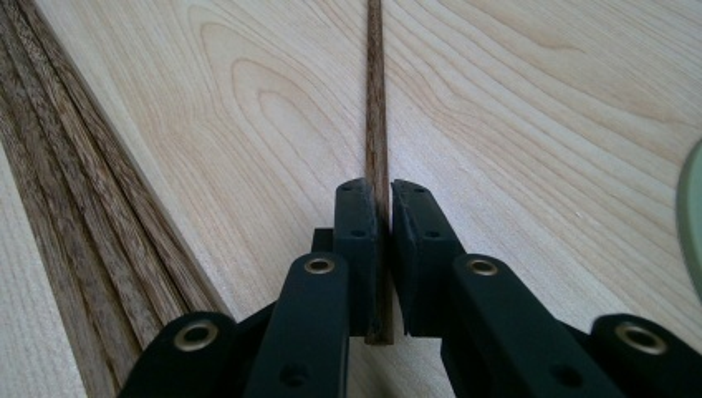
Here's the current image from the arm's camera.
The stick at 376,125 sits 13.4 cm from the camera.
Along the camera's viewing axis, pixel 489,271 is 7.0 cm out.
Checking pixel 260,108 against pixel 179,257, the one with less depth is pixel 179,257.
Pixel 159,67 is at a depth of 14.6 cm.
